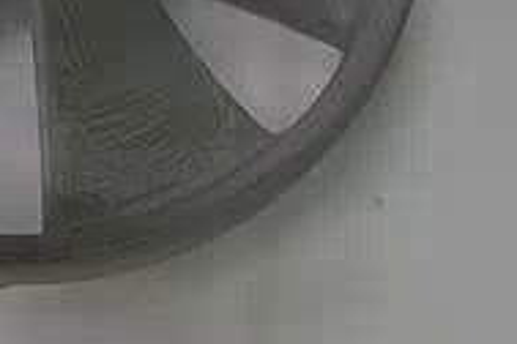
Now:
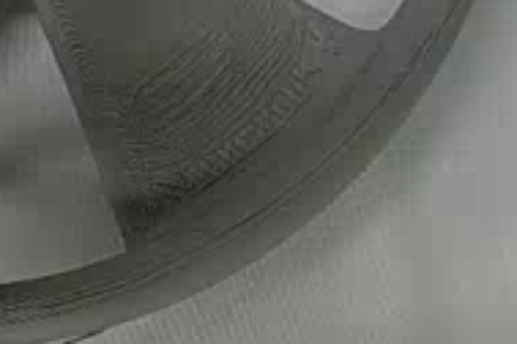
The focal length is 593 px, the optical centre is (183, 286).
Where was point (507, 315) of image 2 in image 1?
out of view
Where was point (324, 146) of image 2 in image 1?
[203, 204]
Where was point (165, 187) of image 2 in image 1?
[85, 195]
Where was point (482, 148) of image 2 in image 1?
[326, 243]
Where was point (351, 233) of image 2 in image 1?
[214, 273]
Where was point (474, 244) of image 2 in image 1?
[299, 309]
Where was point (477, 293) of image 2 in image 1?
out of view
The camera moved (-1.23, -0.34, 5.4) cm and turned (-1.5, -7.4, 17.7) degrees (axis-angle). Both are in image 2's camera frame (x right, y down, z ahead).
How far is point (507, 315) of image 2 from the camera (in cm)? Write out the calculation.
Same point in image 1: out of view, so can't triangulate
Depth ≈ 18.2 cm
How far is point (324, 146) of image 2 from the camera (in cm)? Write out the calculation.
Same point in image 1: (203, 204)
Lens distortion: small
With the camera's turn undone = (203, 204) rotated by (1.5, 7.4, -17.7) degrees = (251, 173)
Shift in x = 251 - 324 = -73 px
Pixels from centre = 251 - 183 = 68 px
Depth = (focal length * move right - pixels from centre * move ahead) / shift = (593 * (-1.23) - 68 * 5.4) / (-73) = (-729.39 - 367.2) / (-73) = -1096.59 / (-73) = 15.0 cm
